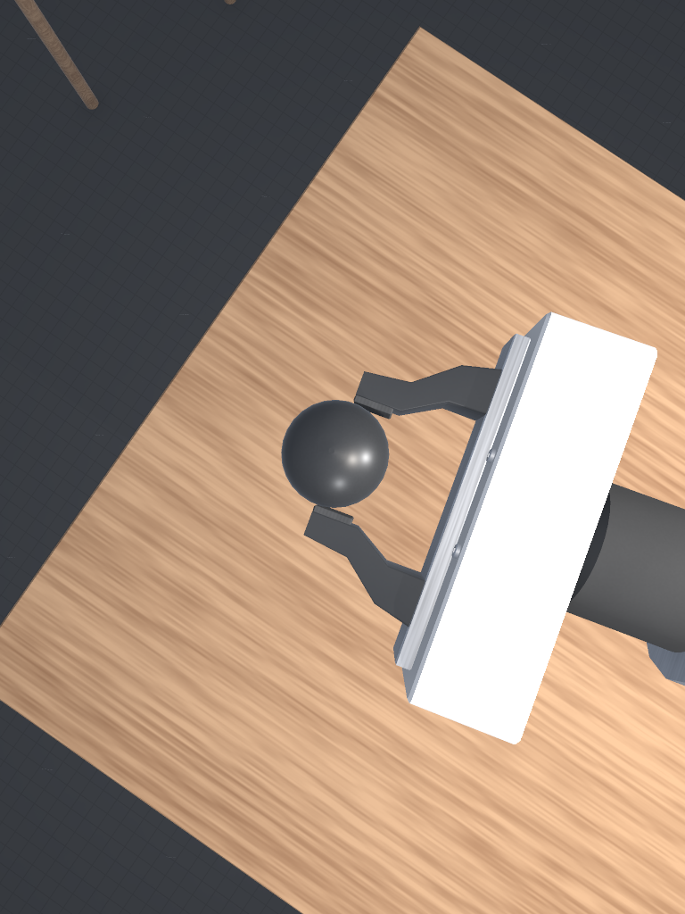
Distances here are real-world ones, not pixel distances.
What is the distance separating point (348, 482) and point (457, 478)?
0.143 feet

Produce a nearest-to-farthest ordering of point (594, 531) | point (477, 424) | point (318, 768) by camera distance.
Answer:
point (594, 531), point (477, 424), point (318, 768)

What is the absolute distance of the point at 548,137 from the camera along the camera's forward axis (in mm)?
522

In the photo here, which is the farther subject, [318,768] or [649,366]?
[318,768]

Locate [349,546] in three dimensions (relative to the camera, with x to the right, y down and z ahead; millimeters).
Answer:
(2, 32, 208)

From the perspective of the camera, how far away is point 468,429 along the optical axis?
0.510 m

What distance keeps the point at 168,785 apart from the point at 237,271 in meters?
1.018

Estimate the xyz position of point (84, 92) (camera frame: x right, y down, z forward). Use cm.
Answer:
(-53.6, -75.7, 121.9)

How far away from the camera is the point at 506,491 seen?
7.50 inches

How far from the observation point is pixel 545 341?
192mm

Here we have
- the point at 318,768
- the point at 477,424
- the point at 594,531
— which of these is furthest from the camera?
the point at 318,768

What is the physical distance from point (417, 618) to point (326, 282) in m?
0.378

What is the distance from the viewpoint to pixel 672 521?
0.193 metres

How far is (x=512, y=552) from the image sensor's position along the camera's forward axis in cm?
18.9

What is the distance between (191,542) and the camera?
50.6cm

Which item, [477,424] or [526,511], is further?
[477,424]

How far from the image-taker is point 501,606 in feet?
0.619

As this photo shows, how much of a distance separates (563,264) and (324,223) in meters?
0.214

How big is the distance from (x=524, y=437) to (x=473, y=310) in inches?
13.82

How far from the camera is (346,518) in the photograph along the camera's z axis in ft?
0.684

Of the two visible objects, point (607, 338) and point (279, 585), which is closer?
point (607, 338)

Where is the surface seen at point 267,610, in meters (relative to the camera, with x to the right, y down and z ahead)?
(-0.065, 0.131, 0.503)

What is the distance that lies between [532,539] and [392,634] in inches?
13.29
